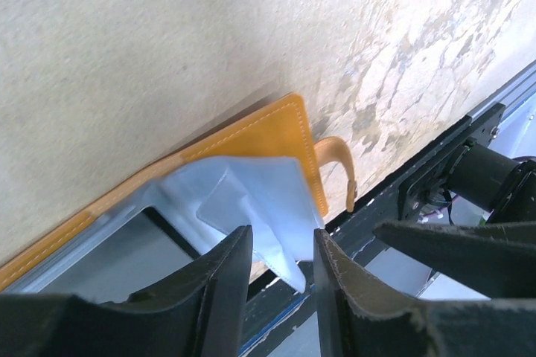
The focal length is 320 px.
To center on the short strap, the arm must translate right.
The distance from the camera to the short strap is 19.2 cm.
